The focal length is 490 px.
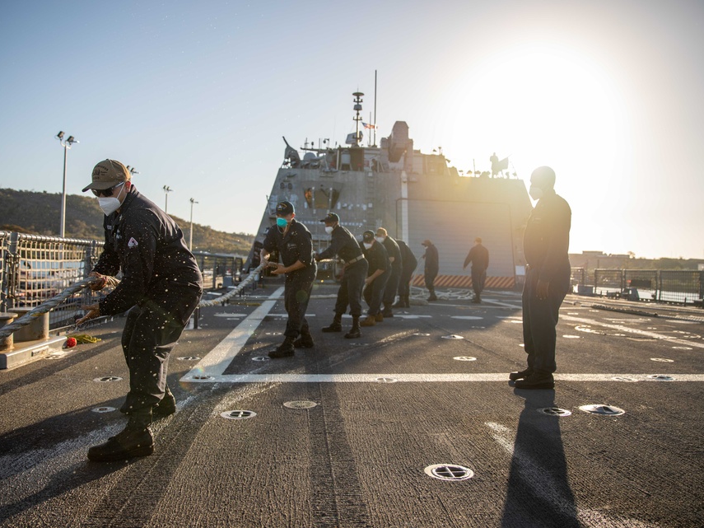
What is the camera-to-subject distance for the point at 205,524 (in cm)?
189

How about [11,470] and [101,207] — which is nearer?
[11,470]

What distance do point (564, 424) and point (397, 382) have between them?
152cm

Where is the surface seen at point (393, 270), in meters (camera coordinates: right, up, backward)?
(0.91, -0.15, -10.82)

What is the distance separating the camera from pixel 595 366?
5.42m

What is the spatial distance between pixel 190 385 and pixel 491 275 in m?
24.2

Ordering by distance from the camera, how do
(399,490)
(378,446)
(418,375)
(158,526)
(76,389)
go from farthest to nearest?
(418,375) > (76,389) > (378,446) > (399,490) > (158,526)

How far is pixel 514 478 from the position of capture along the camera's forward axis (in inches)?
94.6

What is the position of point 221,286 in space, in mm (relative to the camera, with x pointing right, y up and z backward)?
(-5897, -1007, -21965)

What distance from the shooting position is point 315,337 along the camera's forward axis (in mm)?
7363

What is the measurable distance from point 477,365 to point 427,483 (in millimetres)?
3153

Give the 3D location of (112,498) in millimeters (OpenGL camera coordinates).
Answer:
(-1048, -1026, -2109)

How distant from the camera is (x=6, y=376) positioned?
4.35m

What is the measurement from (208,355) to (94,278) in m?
2.77

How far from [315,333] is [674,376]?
474 centimetres

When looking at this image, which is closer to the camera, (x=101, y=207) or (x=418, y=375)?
(x=101, y=207)

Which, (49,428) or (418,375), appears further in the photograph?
(418,375)

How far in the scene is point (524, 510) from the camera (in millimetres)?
2074

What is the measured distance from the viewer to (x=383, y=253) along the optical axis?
937cm

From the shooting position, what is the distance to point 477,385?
438cm

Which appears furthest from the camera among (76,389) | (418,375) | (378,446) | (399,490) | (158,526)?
(418,375)

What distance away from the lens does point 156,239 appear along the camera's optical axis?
114 inches

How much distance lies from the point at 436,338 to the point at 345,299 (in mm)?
1619
